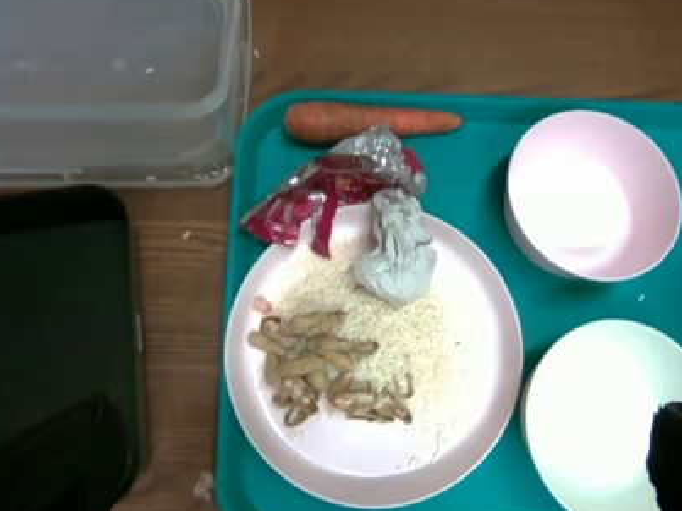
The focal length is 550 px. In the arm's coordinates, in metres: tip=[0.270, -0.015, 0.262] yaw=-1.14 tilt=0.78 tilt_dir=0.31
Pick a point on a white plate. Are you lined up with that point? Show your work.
White plate: pixel (364, 464)
Where the gripper would land if lowered vertically: (340, 412)
Offset right in the image ≈ 0.016 m
Offset up in the image ≈ -0.029 m
Image right, in the arm's axes = (cos(yaw), sin(yaw)) = (cos(-1.14), sin(-1.14)) = (0.418, -0.909)
Image up, in the arm's axes = (-sin(yaw), cos(yaw)) = (0.909, 0.418)
Move = offset right × image right + offset up × image up = 0.016 × (0.418, -0.909) + (-0.029) × (0.909, 0.418) = (-0.020, -0.027) m
New position = tip + move = (0.270, -0.015) + (-0.020, -0.027) = (0.250, -0.042) m
Distance to move = √((-0.020)² + (-0.027)²) = 0.034 m
Lined up (within 0.02 m)? 0.034 ≥ 0.02, so no
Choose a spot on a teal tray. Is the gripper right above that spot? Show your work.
Teal tray: pixel (500, 500)
Where the gripper would land if lowered vertically: (340, 412)
Offset right in the image ≈ 0.102 m
Offset up in the image ≈ -0.051 m
Image right, in the arm's axes = (cos(yaw), sin(yaw)) = (cos(-1.14), sin(-1.14)) = (0.418, -0.909)
Image up, in the arm's axes = (-sin(yaw), cos(yaw)) = (0.909, 0.418)
Move = offset right × image right + offset up × image up = 0.102 × (0.418, -0.909) + (-0.051) × (0.909, 0.418) = (-0.004, -0.114) m
New position = tip + move = (0.270, -0.015) + (-0.004, -0.114) = (0.266, -0.129) m
Distance to move = √((-0.004)² + (-0.114)²) = 0.114 m
Lined up (within 0.02 m)? 0.114 ≥ 0.02, so no
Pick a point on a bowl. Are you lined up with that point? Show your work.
Bowl: pixel (594, 195)
Where the gripper would land if lowered vertically: (340, 412)
Offset right in the image ≈ 0.180 m
Offset up in the image ≈ 0.153 m
Image right, in the arm's axes = (cos(yaw), sin(yaw)) = (cos(-1.14), sin(-1.14)) = (0.418, -0.909)
Image up, in the arm's axes = (-sin(yaw), cos(yaw)) = (0.909, 0.418)
Move = offset right × image right + offset up × image up = 0.180 × (0.418, -0.909) + 0.153 × (0.909, 0.418) = (0.214, -0.100) m
New position = tip + move = (0.270, -0.015) + (0.214, -0.100) = (0.484, -0.115) m
Distance to move = √(0.214² + (-0.100)²) = 0.236 m
Lined up (within 0.02 m)? 0.236 ≥ 0.02, so no
